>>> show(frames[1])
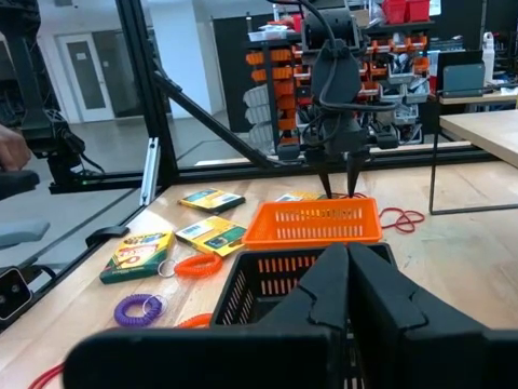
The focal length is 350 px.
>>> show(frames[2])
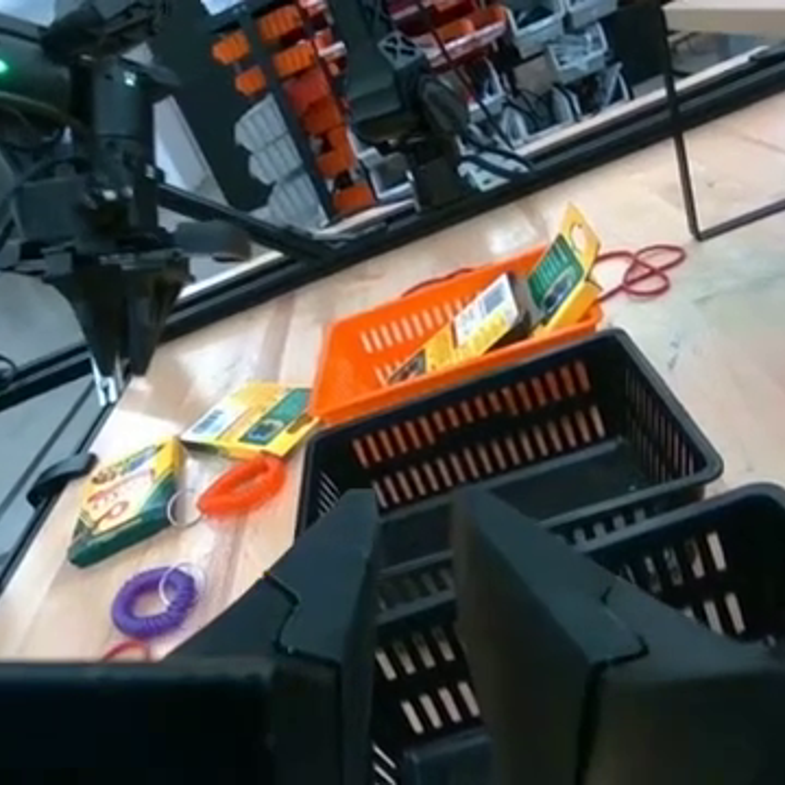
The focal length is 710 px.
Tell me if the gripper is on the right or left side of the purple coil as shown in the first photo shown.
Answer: Right.
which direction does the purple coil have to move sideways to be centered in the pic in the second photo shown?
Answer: Right.
